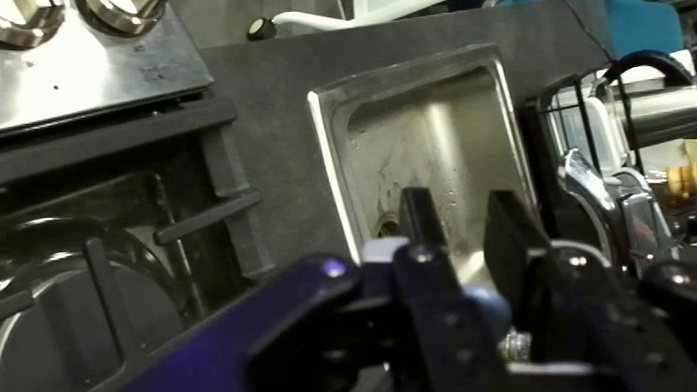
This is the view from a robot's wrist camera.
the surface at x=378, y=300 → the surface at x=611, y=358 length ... 1.8 in
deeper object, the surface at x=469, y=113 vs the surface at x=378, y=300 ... The surface at x=469, y=113
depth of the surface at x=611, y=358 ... 3.6 in
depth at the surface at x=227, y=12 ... 69.5 in
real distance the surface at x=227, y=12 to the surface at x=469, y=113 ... 38.5 in
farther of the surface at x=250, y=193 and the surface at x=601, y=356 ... The surface at x=250, y=193
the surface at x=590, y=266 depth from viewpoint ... 5.0 in
